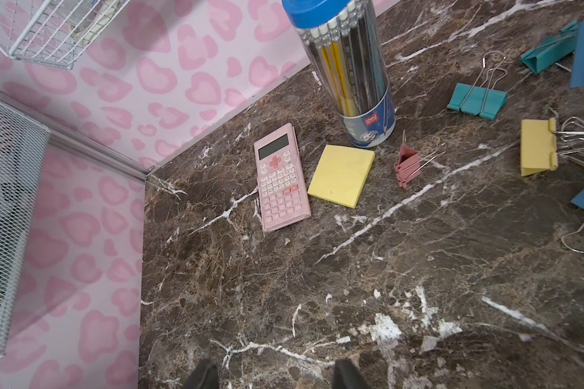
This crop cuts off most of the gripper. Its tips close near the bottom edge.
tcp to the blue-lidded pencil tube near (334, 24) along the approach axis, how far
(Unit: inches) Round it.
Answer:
8 in forward.
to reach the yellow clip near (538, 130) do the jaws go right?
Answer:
Yes.
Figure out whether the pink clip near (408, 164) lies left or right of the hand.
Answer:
Right, judging by the image.
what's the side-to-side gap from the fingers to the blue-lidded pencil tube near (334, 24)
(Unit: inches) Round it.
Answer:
It's 2 in right.
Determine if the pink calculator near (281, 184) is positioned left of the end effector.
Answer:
No.
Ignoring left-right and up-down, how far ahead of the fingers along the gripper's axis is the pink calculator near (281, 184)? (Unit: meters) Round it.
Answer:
0.33 m or so.
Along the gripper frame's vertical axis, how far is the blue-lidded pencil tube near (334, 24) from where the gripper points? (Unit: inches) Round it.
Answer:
The gripper should go 5 in up.
